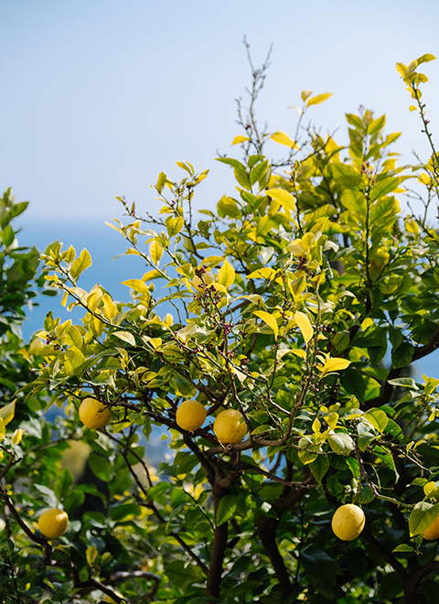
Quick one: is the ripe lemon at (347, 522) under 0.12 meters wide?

yes

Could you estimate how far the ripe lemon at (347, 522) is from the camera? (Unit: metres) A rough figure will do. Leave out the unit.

1.3

